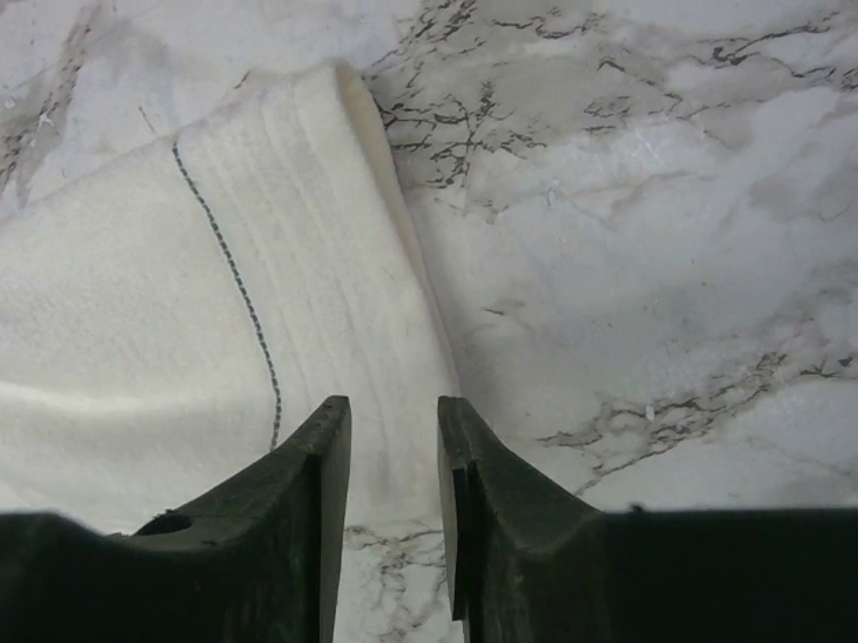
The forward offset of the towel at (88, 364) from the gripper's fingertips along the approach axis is 2.7 in.
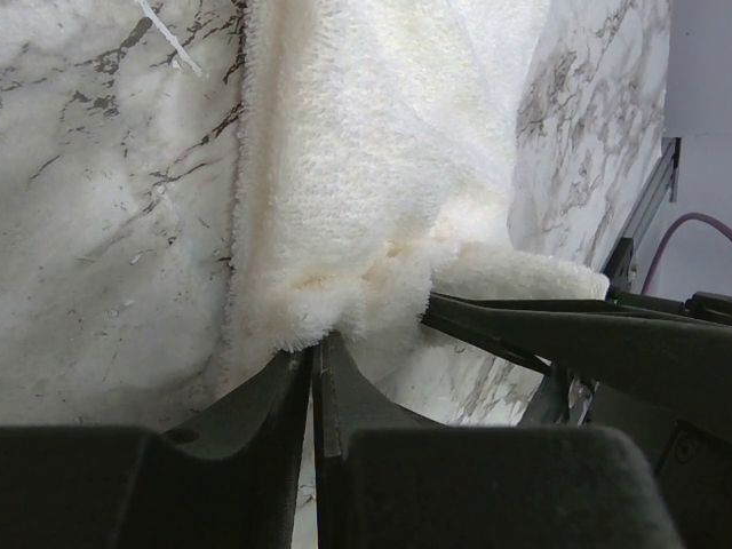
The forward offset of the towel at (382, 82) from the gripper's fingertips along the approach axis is 2.2 in.
